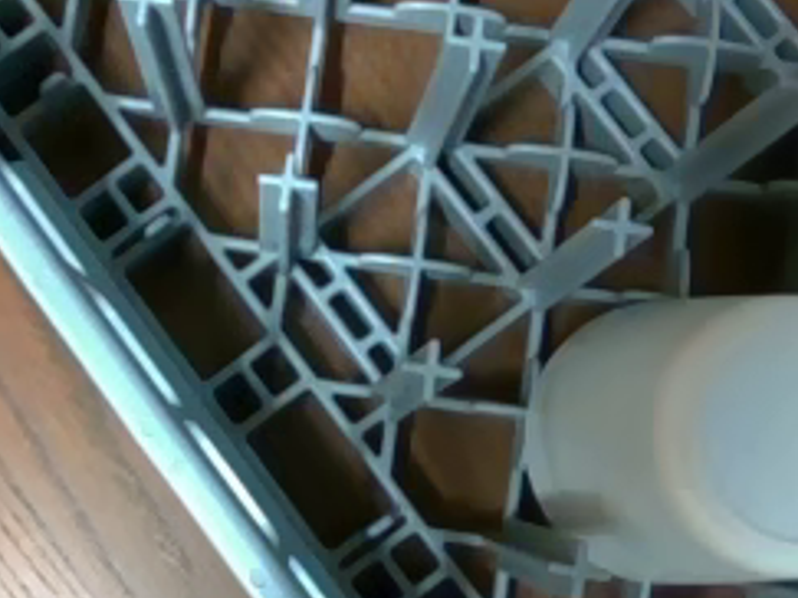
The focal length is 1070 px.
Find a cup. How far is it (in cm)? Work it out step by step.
Position in the image: (727, 438)
Endpoints: (727, 297), (727, 583)
Span in pixels = 583 - 297 = 286 px
True span ≈ 5.9 cm
Depth = focal length × true span / span in pixels = 1070 × 5.9 / 286 = 22.1 cm
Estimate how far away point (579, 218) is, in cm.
31.3
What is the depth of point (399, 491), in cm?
30.6
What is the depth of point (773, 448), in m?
0.211
